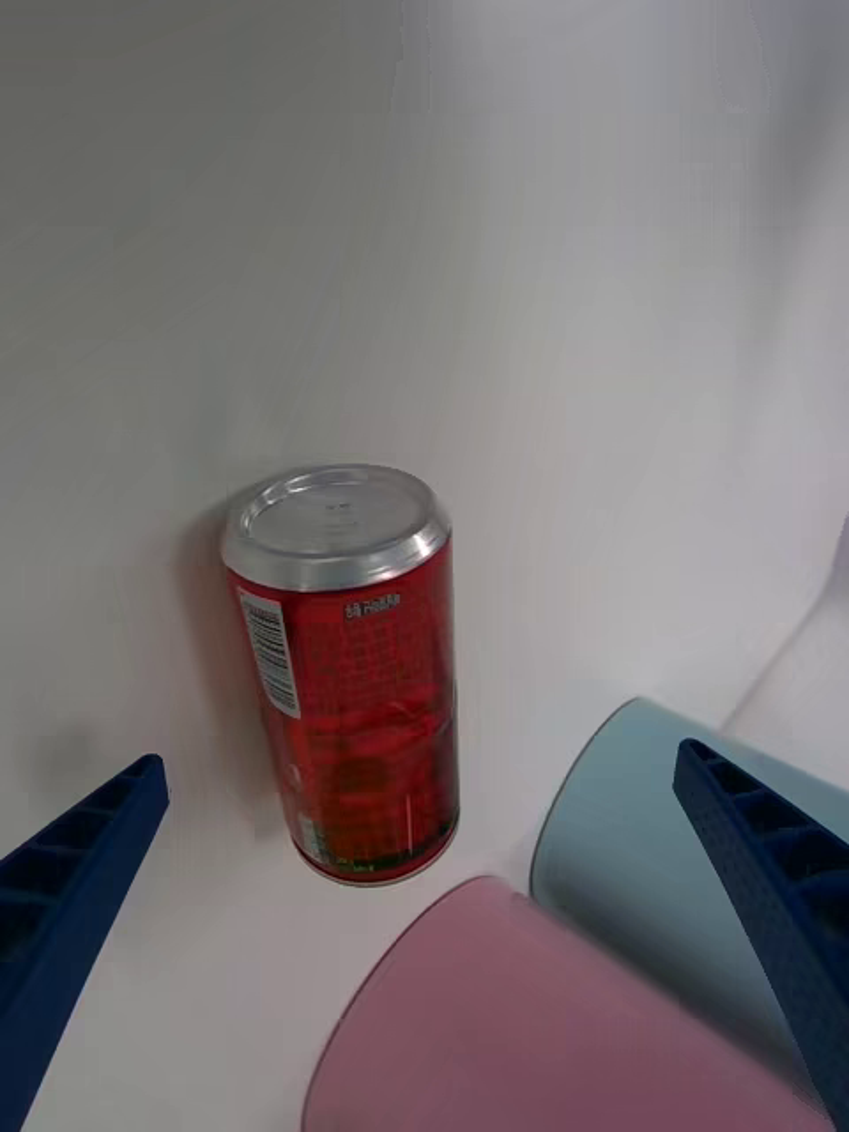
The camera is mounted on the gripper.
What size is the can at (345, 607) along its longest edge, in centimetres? Approximately 11.0 cm
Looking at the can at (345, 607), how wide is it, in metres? Approximately 0.047 m
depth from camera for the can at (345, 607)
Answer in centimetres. Approximately 13.9 cm
